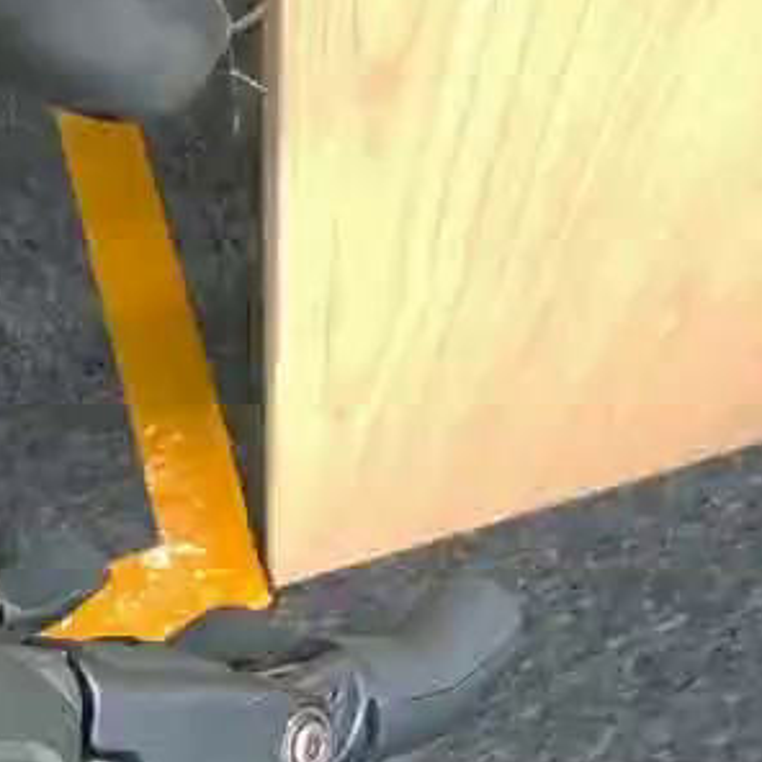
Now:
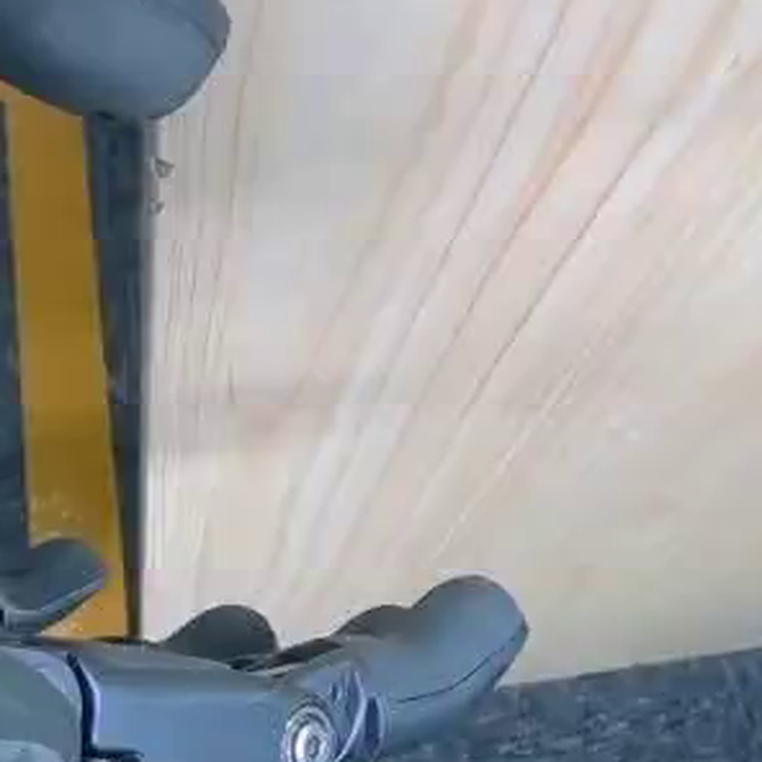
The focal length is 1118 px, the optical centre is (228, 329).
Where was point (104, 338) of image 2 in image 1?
[169, 226]
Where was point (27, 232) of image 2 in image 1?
[73, 140]
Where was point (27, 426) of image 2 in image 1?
[108, 317]
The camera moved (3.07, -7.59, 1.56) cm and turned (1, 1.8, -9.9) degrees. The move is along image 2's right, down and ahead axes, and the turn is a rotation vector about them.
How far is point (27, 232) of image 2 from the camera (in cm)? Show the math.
In image 1: (73, 140)
Lens distortion: small
Corrected for the turn = (73, 140) rotated by (-1, -1.8, 9.9) degrees = (71, 132)
Disparity in y = 132 − 232 = -100 px
Pixels from centre = 132 − 329 = -197 px
Depth = (focal length × move down − pixels from centre × move ahead) ÷ disparity = (1118 × (-7.59) − (-197) × 1.56) ÷ (-100) = (-8485.62 − (-307.32)) ÷ (-100) = -8178.3 ÷ (-100) = 81.8 cm
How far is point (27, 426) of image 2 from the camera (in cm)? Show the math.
In image 1: (108, 317)
Lens distortion: small
Corrected for the turn = (108, 317) rotated by (-1, -1.8, 9.9) degrees = (75, 313)
Disparity in y = 313 − 426 = -113 px
Pixels from centre = 313 − 329 = -16 px
Depth = (focal length × move down − pixels from centre × move ahead) ÷ disparity = (1118 × (-7.59) − (-16) × 1.56) ÷ (-113) = (-8485.62 − (-24.96)) ÷ (-113) = -8460.66 ÷ (-113) = 74.9 cm
